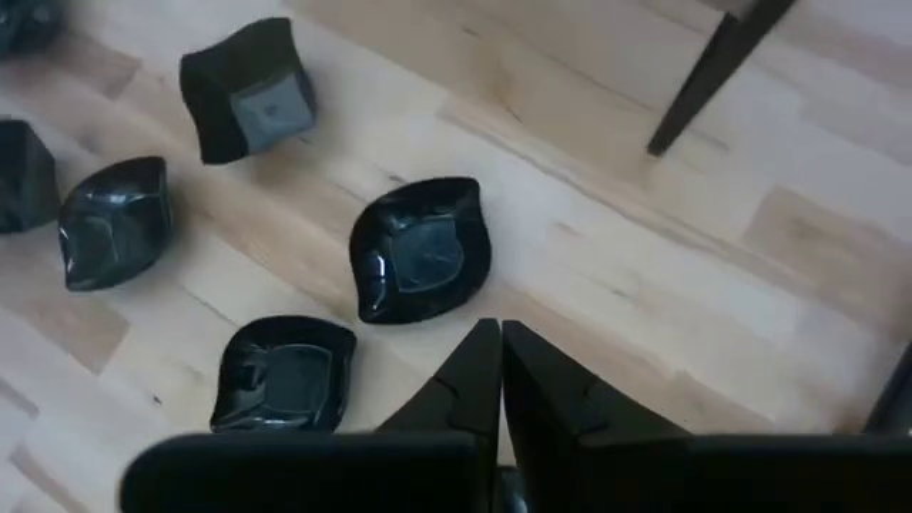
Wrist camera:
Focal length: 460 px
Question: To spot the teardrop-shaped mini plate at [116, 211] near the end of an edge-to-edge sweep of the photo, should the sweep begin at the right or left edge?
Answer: right

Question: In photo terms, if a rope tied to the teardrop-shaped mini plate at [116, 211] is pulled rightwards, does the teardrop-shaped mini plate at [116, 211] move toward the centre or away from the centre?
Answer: toward the centre

